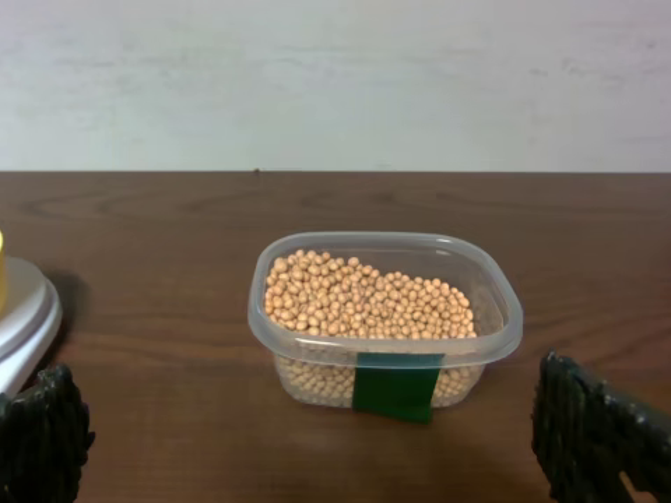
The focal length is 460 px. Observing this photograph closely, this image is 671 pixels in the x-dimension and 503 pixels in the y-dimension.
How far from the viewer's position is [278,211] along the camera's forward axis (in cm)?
51.4

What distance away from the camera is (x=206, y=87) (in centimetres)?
54.6

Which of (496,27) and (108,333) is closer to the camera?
(108,333)

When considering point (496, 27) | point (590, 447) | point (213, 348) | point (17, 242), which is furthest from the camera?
point (496, 27)

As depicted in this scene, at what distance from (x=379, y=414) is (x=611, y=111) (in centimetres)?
53.8

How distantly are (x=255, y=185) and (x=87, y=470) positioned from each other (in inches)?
15.41

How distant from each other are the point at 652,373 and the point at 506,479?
15.3 cm

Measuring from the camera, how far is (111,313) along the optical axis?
1.172 ft

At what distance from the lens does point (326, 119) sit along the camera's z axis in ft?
1.908

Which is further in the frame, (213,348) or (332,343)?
(213,348)

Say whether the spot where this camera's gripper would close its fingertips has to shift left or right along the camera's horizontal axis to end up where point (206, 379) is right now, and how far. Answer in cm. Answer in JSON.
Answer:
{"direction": "left", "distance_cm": 8.1}

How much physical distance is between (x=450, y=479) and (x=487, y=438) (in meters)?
0.039

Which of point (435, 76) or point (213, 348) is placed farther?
point (435, 76)

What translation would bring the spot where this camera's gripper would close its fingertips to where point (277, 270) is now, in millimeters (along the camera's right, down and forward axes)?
(-30, -22, 200)

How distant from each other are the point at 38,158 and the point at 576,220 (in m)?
0.672

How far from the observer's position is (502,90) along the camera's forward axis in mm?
583

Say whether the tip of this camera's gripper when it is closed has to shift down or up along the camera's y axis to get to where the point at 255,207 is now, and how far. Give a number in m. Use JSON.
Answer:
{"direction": "up", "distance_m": 0.086}

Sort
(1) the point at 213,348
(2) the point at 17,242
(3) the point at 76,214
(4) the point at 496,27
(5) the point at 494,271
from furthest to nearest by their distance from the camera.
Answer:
1. (4) the point at 496,27
2. (3) the point at 76,214
3. (2) the point at 17,242
4. (1) the point at 213,348
5. (5) the point at 494,271

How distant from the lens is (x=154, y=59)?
522 millimetres

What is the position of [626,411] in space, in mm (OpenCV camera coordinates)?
(43, 24, 71)

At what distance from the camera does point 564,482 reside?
8.3 cm

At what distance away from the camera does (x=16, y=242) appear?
1.446 feet

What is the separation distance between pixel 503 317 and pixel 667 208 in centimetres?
42.4

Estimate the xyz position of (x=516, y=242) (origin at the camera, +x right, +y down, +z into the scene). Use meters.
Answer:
(0.185, -0.009, 0.483)

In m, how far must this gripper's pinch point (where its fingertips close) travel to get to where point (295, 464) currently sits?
0.186

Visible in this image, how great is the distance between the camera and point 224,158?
596 millimetres

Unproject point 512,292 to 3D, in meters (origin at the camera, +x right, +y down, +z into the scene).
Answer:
(0.104, 0.024, 0.278)
